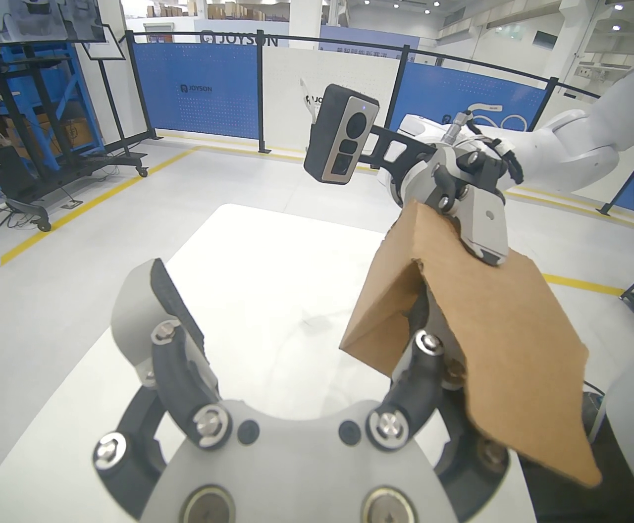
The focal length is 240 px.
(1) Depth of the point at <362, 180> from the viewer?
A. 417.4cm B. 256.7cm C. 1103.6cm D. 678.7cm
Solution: B
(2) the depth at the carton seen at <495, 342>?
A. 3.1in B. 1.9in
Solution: A
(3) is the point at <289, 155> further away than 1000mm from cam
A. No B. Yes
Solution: B
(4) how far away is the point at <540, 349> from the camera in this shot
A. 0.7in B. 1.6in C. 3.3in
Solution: C
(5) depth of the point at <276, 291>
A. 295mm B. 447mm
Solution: B
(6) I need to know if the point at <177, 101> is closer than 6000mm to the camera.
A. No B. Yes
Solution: B
